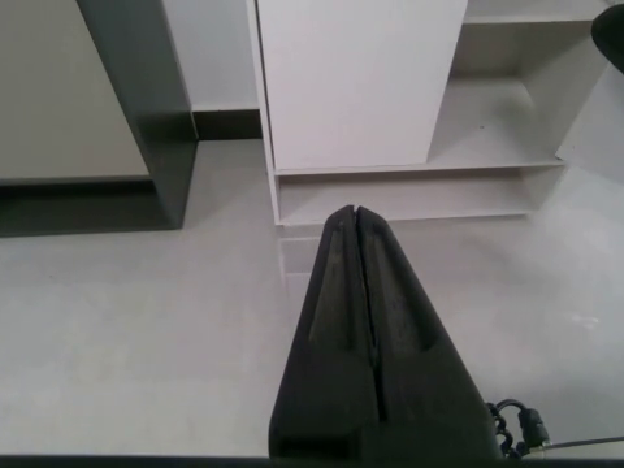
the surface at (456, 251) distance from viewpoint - 74.3 cm
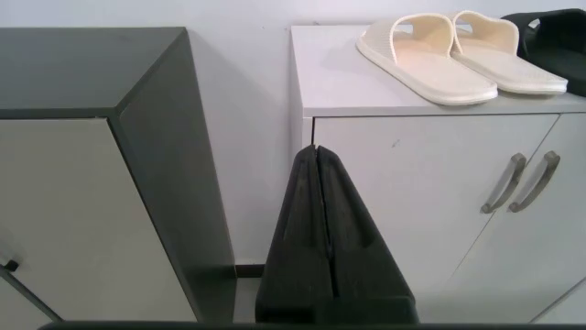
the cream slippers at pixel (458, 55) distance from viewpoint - 32.0 cm
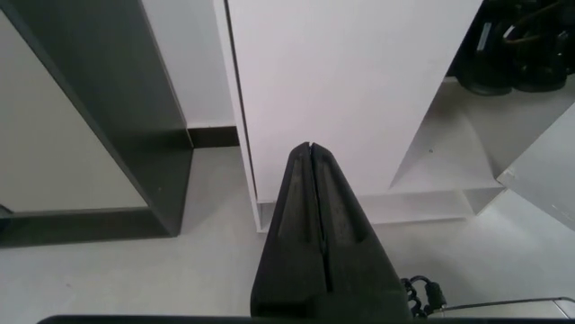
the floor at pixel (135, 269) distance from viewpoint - 58.7 cm
